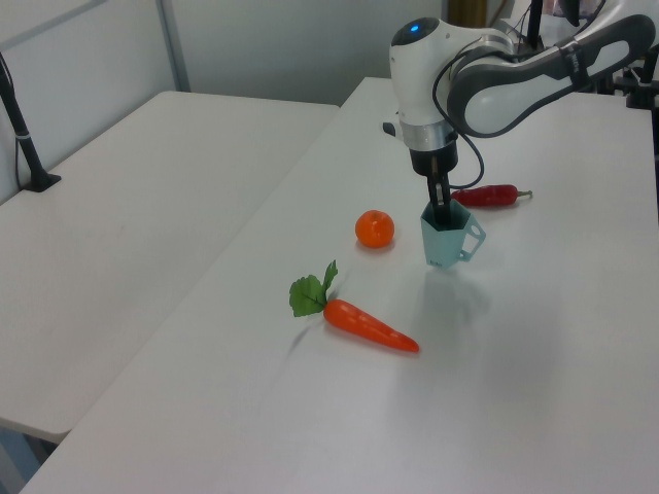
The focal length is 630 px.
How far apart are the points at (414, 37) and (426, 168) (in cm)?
20.9
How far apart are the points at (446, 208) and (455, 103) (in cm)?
22.2
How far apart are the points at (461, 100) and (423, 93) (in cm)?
9.2
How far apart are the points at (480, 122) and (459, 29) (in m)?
0.154
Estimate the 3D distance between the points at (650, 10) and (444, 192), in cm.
38.2
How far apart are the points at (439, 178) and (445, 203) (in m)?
0.040
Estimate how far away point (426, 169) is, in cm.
98.9
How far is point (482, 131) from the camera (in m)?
0.829
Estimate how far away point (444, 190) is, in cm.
100.8
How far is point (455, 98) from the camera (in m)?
0.820
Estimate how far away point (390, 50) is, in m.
0.889
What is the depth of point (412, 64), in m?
0.868
